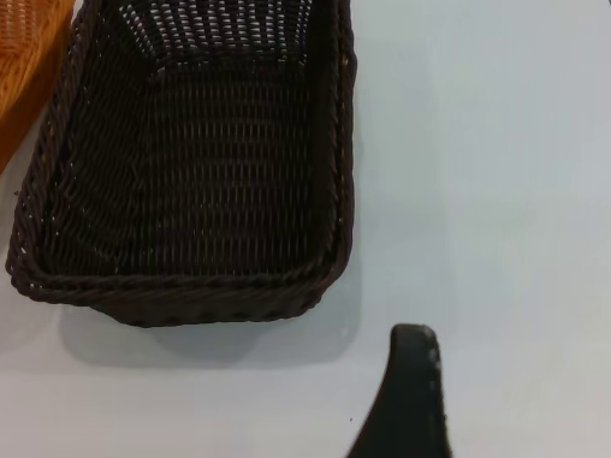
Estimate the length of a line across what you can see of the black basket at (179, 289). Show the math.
Physical size ≈ 20.3 cm
Edges: (41, 130), (352, 149)
Size in pixels = sqrt((352 - 41)^2 + (149 - 130)^2) = 312 px
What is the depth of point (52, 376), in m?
0.470
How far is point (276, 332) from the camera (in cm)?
49.2
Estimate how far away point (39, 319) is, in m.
0.490
